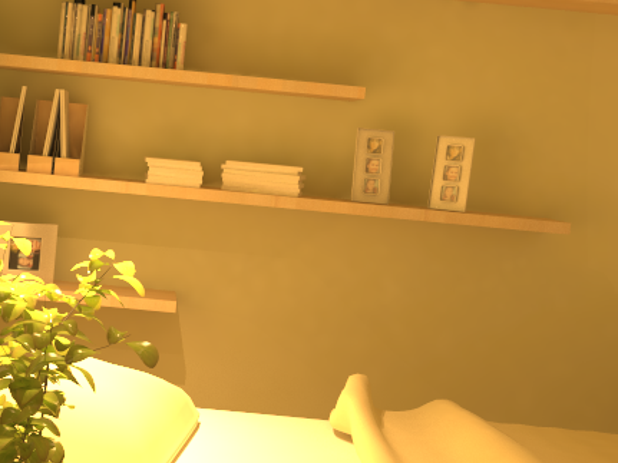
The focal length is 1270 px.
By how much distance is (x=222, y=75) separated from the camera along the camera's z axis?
438 centimetres

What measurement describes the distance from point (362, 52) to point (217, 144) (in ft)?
2.06

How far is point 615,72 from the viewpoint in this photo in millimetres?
4840

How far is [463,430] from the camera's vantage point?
3.30 m

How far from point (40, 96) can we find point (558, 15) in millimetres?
1917

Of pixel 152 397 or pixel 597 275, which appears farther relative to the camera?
pixel 597 275

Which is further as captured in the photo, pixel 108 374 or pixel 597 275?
pixel 597 275

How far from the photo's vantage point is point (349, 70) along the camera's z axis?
473 cm

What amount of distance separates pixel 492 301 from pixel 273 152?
3.24ft

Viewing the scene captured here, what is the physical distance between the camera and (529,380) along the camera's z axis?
4889mm

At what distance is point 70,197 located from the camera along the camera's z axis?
183 inches

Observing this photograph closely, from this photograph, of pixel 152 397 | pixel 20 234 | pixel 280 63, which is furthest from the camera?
pixel 280 63

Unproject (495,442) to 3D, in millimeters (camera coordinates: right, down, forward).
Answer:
(440, 504, 3117)

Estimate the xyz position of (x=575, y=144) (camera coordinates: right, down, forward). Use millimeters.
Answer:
(970, -321, 4842)

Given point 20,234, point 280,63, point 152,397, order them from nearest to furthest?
1. point 152,397
2. point 20,234
3. point 280,63

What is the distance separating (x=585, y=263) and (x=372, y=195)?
2.88ft

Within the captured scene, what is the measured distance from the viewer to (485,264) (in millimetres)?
4838

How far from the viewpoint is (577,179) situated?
4852 millimetres

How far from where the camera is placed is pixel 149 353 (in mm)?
1974

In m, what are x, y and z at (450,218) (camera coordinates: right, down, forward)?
(0.49, -0.04, 4.50)

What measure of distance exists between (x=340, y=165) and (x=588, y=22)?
104cm

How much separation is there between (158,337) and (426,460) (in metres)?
1.81
